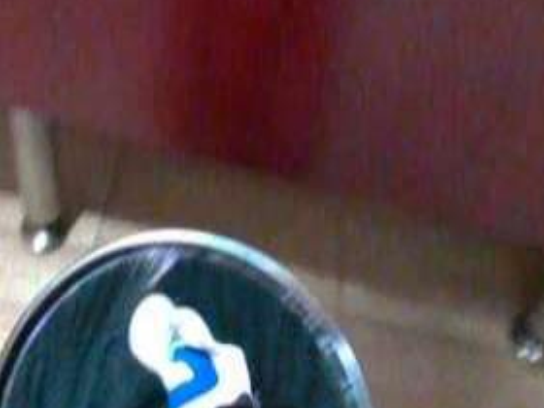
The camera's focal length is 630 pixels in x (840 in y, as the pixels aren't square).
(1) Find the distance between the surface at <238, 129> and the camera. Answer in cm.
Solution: 59.3
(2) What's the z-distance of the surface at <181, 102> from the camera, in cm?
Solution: 58.0
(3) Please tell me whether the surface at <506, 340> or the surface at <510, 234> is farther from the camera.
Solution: surface at <506, 340>
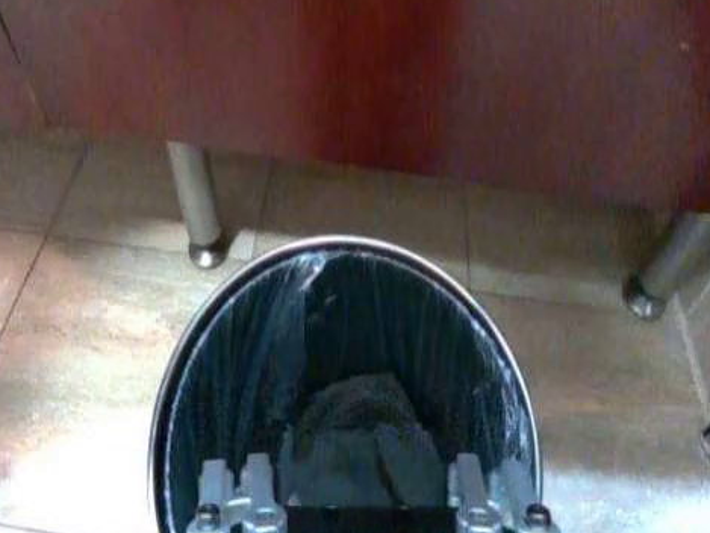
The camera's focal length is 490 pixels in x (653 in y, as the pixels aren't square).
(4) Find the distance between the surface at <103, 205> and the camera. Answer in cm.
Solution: 74.4
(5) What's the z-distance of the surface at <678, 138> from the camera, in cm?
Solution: 48.0
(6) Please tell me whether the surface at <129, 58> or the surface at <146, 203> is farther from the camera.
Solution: surface at <146, 203>
